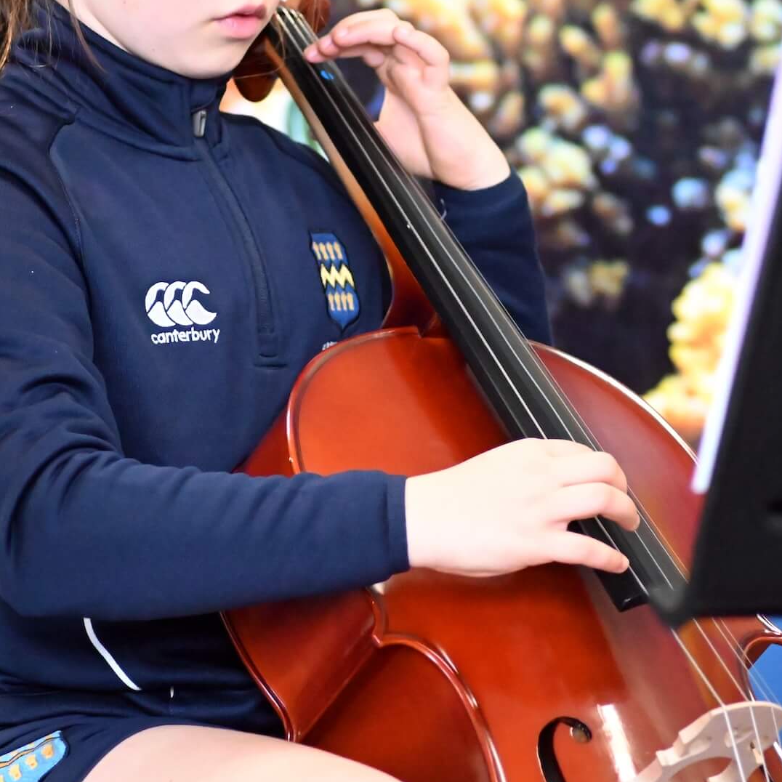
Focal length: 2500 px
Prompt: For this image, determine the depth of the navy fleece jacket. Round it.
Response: 132cm.

